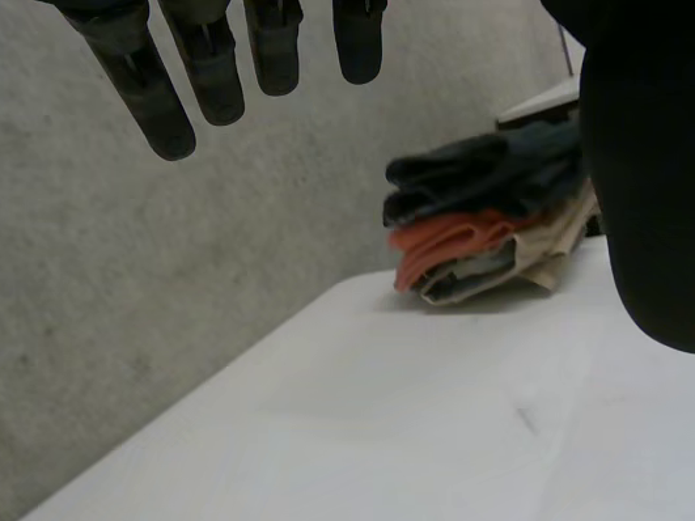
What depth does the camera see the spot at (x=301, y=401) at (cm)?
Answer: 57.7 cm
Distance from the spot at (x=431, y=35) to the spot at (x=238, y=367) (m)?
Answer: 1.119 m
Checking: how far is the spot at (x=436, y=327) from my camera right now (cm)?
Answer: 62.9 cm
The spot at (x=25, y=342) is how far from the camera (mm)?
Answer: 602 mm
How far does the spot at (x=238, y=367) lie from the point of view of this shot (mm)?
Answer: 770 mm
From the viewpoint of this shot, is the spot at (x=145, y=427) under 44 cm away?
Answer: no
